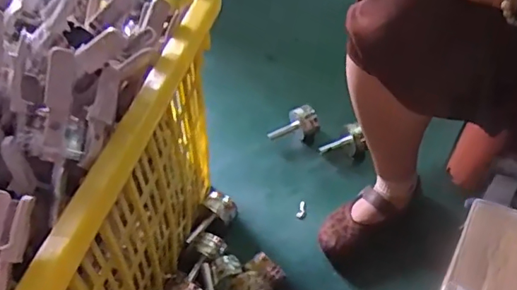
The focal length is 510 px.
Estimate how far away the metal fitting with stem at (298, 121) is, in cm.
109.7
